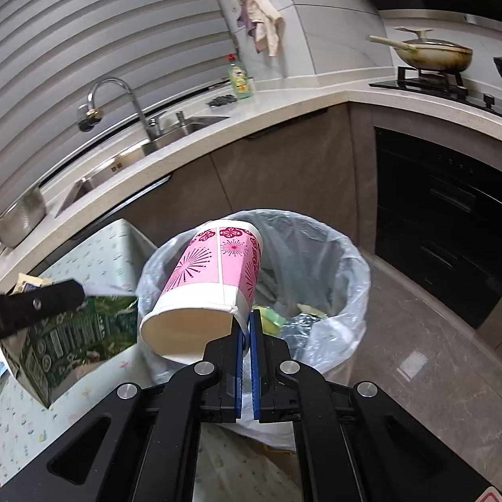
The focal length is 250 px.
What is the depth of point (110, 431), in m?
0.047
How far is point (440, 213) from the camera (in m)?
0.595
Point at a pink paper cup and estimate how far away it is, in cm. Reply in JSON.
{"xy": [218, 277], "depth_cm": 11.9}
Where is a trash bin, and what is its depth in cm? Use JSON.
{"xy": [346, 269], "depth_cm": 24.6}
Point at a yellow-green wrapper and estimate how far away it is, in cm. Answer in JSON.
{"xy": [272, 321], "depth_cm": 35.1}
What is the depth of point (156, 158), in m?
0.522
